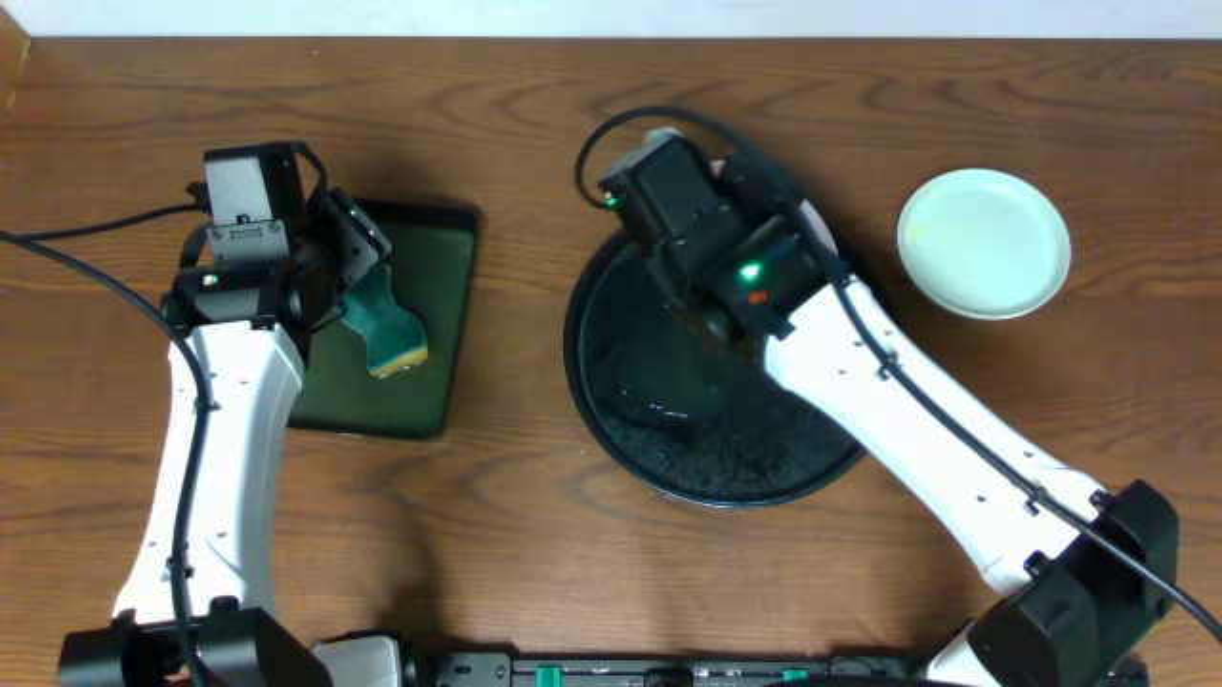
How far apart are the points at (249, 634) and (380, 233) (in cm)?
39.7
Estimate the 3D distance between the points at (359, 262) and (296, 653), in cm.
34.9
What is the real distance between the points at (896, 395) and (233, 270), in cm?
39.9
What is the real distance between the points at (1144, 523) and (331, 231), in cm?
58.3
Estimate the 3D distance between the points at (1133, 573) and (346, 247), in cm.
58.1
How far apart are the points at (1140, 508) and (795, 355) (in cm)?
17.9
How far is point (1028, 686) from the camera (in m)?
0.461
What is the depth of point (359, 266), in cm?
70.8
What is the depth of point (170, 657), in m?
0.441
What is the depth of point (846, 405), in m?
0.478
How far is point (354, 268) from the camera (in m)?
0.708
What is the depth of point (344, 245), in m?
0.703
